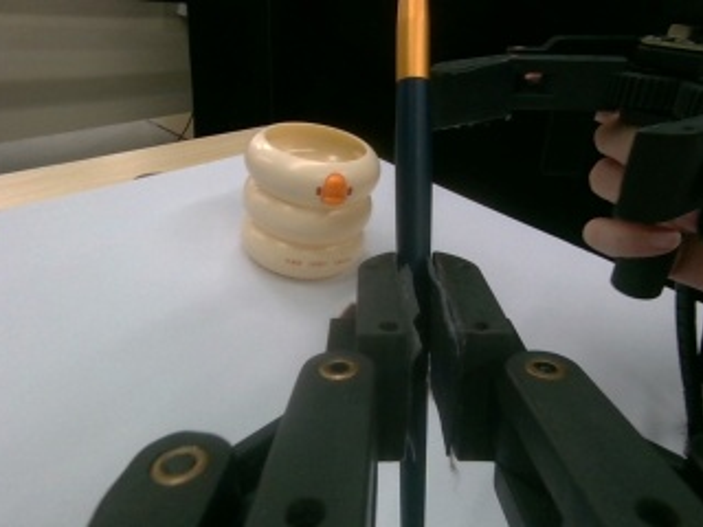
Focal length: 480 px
1. Guess how far point (238, 431) is from the lens.
10.1in
2. the depth at point (75, 444)?
9.3in
3. So how far away from us is point (53, 58) in this picture?
53.7in
4. what is distance between point (53, 58) and point (75, 444)
58.5in
5. Point (335, 238) is how far from the camera?
14.0in
